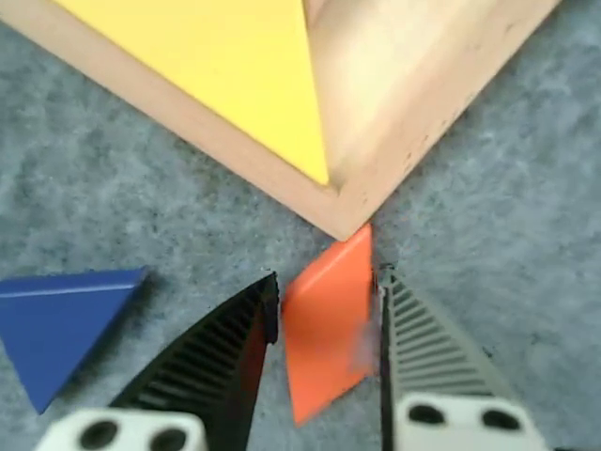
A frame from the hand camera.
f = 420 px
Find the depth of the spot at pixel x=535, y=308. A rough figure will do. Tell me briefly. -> 123 millimeters, roughly.
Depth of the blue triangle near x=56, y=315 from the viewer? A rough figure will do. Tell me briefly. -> The blue triangle near x=56, y=315 sits about 120 millimeters away.
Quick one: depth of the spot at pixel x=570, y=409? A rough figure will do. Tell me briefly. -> I'd estimate 139 millimeters.
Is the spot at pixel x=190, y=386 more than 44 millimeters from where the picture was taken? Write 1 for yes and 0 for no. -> 1
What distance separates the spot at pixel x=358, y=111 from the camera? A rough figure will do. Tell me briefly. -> Close to 101 millimeters.
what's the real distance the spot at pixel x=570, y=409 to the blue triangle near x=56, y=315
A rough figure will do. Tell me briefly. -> Roughly 162 millimeters in a straight line.
